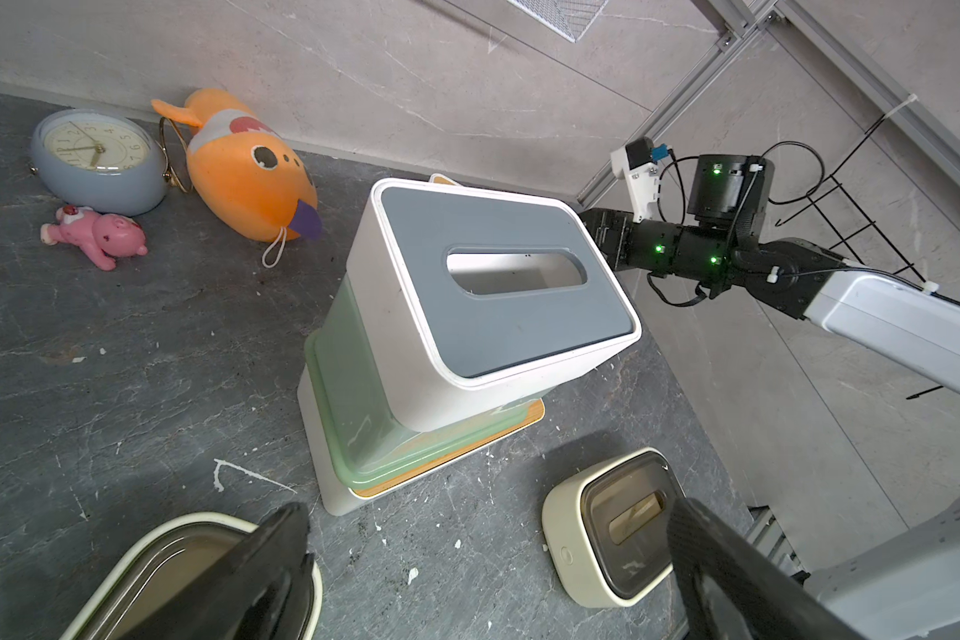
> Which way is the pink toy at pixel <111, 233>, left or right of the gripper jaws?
Left, that's it.
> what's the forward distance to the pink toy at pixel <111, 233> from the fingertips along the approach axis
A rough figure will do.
10 inches in the pointing direction.
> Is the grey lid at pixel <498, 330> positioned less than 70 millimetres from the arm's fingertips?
No
